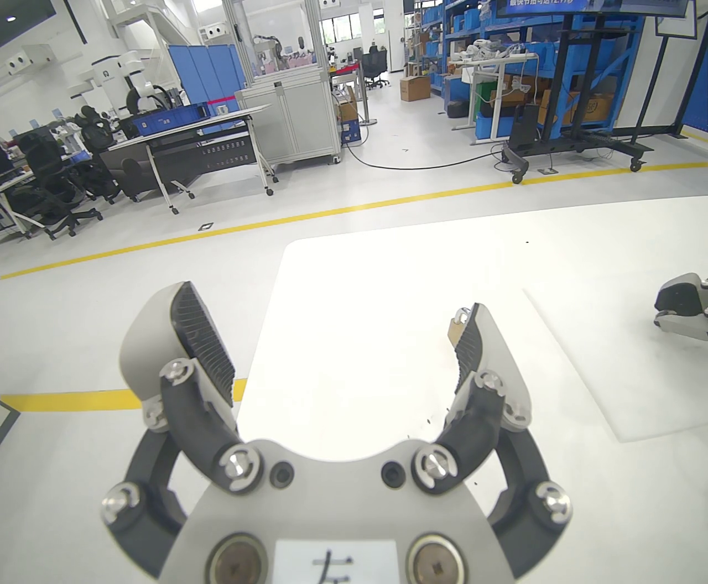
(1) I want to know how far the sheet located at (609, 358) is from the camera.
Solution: 26.5 cm
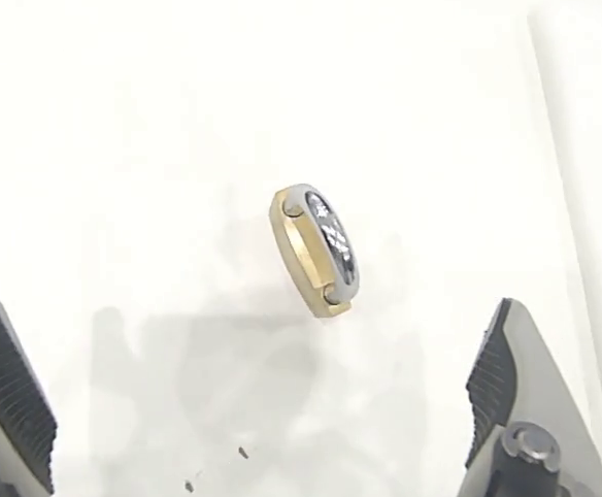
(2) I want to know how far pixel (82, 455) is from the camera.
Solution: 17.5 cm
